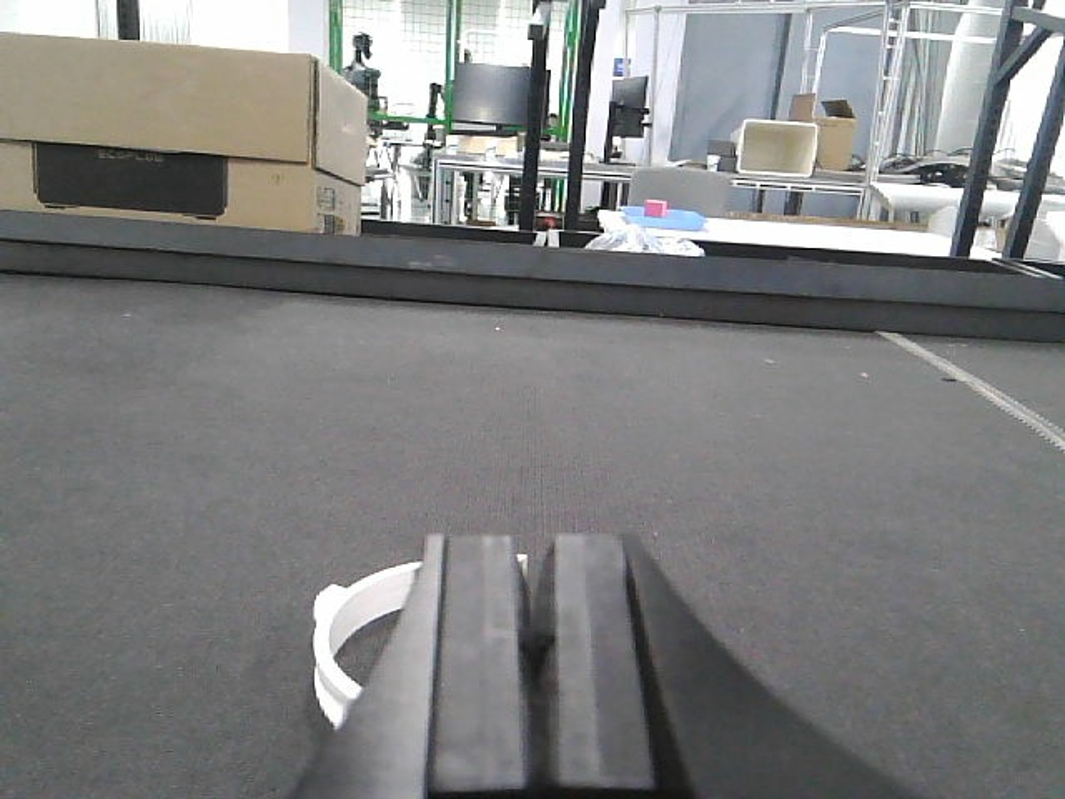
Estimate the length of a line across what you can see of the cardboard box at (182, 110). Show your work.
True size ≈ 21.3 cm
Opposite edges: (174, 221), (187, 47)
Apparent size = √((187 − 174)² + (221 − 47)²) = 174 px
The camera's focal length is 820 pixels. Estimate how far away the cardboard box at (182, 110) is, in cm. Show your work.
Distance = focal length × true size ÷ apparent size = 820 × 21.3 ÷ 174 = 100.4 cm
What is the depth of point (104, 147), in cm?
104.9
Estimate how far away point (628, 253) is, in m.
1.035
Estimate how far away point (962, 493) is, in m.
0.578
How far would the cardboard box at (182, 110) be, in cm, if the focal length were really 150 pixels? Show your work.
Distance = focal length × true size ÷ apparent size = 150 × 21.3 ÷ 174 = 18.4 cm
